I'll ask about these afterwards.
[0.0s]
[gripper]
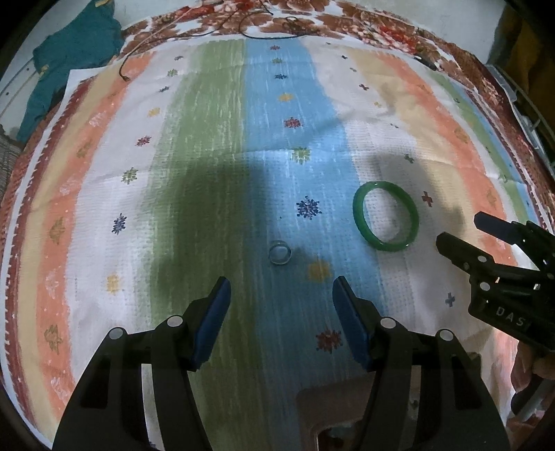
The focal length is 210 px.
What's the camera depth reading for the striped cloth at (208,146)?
8.3 inches
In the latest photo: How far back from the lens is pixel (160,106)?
9.3 inches
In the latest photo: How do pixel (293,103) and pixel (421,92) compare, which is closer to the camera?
pixel (293,103)
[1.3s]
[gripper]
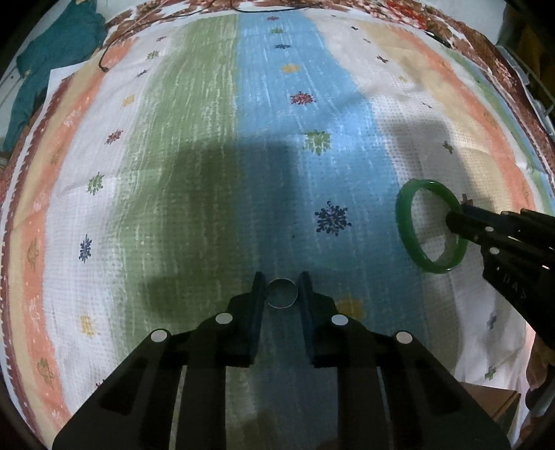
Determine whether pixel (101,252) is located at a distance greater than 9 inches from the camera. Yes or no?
no
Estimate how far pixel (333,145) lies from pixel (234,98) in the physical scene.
3.9 inches
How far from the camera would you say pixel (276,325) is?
4.4 inches
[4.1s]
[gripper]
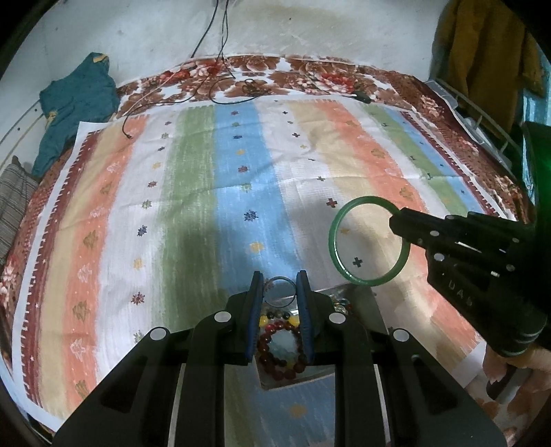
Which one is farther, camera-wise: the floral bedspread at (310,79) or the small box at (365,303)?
the floral bedspread
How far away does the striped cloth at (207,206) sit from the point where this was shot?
13.4 inches
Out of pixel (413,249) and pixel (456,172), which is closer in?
pixel (413,249)
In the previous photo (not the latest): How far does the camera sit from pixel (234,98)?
6.4 inches
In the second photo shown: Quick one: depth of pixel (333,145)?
5.8 inches
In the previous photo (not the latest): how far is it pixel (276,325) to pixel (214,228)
2.7 inches
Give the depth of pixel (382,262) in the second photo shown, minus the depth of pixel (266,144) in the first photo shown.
-3.6 inches
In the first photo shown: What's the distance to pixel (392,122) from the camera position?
9.7 inches
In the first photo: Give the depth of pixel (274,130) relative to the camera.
8.8 inches
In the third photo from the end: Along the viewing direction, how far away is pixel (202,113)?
9.1 inches
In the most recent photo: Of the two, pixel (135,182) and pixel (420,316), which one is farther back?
pixel (135,182)
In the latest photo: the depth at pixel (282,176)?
15.4 inches
